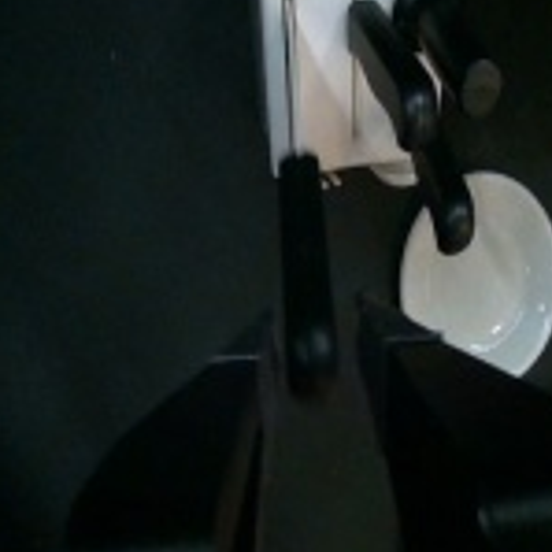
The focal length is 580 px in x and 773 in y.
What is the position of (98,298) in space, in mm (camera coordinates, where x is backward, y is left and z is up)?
(-336, 100, -9)

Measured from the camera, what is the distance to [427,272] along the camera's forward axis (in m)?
0.328

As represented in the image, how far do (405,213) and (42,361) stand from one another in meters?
0.217

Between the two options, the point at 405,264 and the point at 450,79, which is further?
the point at 405,264

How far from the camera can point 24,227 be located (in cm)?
33.2

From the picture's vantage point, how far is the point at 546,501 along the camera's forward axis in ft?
0.237

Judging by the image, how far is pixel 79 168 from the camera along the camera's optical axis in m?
0.328

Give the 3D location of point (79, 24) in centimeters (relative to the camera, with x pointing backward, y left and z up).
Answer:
(-31.9, 10.7, 10.4)

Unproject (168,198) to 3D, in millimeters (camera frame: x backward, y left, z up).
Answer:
(-330, 60, 33)

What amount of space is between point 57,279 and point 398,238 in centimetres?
19.4

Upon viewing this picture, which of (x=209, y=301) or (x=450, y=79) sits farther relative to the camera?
(x=209, y=301)

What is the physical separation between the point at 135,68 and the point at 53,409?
154 millimetres

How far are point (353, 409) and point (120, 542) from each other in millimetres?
279

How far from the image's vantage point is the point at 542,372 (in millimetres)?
339

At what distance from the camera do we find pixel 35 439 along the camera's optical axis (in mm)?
346

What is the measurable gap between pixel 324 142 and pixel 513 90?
0.155 metres

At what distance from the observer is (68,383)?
13.47 inches

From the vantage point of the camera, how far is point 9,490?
0.349 metres

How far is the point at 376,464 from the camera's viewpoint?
346mm

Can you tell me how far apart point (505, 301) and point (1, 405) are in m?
0.294
